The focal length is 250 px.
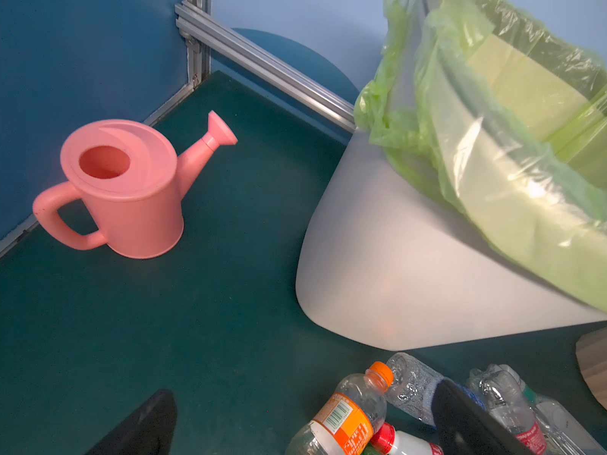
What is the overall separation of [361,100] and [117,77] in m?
0.37

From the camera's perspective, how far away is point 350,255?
0.714ft

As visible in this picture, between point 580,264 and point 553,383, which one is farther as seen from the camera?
point 553,383

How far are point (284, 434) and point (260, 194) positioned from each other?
314 millimetres

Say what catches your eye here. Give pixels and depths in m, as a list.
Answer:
- orange-labelled bottle [347,417]: 0.255 m
- bin [394,276]: 0.196 m
- pink watering can [126,189]: 0.234 m

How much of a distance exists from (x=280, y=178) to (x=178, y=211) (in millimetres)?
205

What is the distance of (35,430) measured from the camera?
0.688 feet

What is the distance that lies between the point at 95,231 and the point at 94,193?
0.11 metres

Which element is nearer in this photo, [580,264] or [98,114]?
[580,264]

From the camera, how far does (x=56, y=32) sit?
28.9 cm

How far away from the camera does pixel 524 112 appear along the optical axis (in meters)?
0.29

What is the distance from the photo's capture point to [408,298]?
0.21 meters

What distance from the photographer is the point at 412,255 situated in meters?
0.17

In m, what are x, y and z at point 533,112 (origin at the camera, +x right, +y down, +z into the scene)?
(0.244, -0.112, 0.286)

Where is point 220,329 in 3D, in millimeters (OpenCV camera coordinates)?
(-103, 118, 304)

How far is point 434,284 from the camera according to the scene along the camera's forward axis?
0.19m

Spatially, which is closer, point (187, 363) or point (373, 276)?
point (373, 276)

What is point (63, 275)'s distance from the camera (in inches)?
10.93
